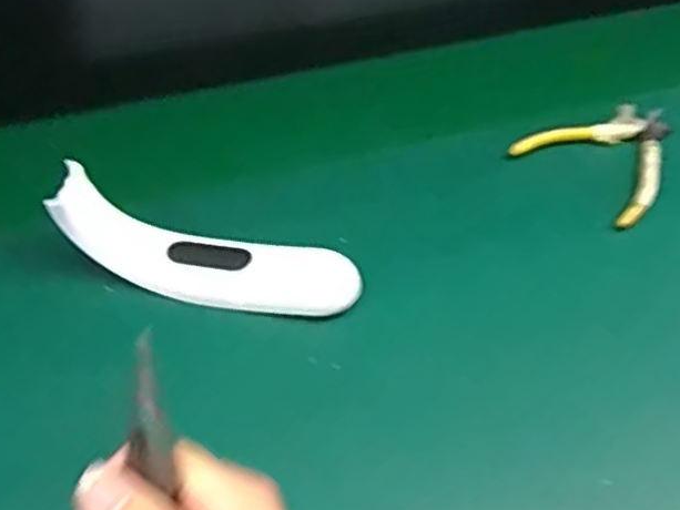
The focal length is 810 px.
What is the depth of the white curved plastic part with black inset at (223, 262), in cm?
52.4
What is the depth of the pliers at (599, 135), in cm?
64.1
